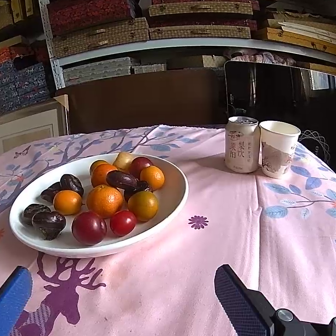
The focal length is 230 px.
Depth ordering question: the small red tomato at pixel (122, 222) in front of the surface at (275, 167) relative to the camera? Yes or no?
yes
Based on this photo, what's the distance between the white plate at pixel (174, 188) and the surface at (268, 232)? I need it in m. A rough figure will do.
0.14
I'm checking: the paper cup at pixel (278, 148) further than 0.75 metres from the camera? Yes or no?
no
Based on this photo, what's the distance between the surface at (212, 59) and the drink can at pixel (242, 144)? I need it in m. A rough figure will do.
0.98
